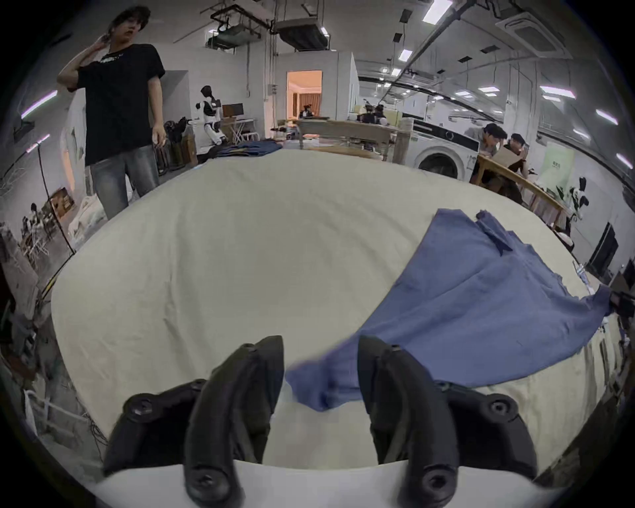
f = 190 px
Can you tell how much farther the camera is from the spot at x=353, y=203 than from the spot at x=431, y=286? Measure in cm. Answer in JSON.
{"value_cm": 16.9}
Judging from the image, how far is the spot at x=310, y=246 from the spot at x=431, y=286? Measure in cm. Answer in JSON.
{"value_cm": 17.9}
Which one is farther, camera-wise: the spot at x=245, y=126 or the spot at x=319, y=219? Answer in JSON.
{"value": "spot at x=245, y=126"}
Need the closer of the spot at x=310, y=246 and the spot at x=193, y=159 to the camera. Answer in JSON.
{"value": "spot at x=310, y=246"}
Determine whether the spot at x=438, y=204 is positioned at a distance of less than 70 centimetres from the camera. Answer in JSON.
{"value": true}
Say how far the spot at x=319, y=219 is from the spot at x=353, y=203. Measure in cm. Answer in JSON.
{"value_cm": 11.0}
Tell me the distance between the spot at x=245, y=126 and the spot at x=438, y=204. Measure in cm. Answer in JSON.
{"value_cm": 544.5}
